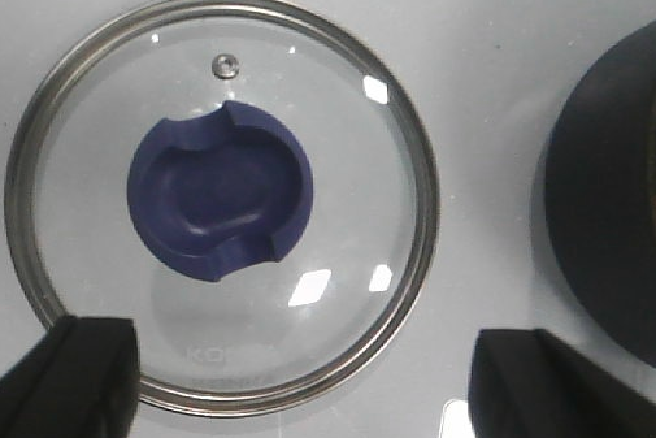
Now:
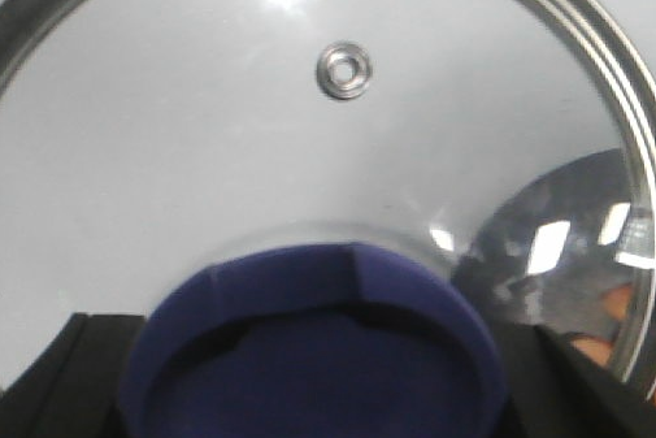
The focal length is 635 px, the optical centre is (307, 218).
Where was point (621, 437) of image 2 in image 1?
on the gripper
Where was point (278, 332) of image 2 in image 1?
moved
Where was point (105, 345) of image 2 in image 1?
on the gripper
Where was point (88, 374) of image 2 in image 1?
on the gripper
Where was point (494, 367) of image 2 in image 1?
on the gripper
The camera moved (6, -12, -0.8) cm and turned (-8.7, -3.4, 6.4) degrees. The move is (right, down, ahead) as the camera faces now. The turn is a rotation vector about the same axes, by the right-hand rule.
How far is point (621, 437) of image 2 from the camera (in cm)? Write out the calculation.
Same point in image 1: it moves with the camera, so can't triangulate
Depth by eye ≈ 8.0 cm
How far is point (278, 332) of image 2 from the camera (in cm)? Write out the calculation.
Same point in image 1: it moved, so can't triangulate
Depth by eye ≈ 8.5 cm
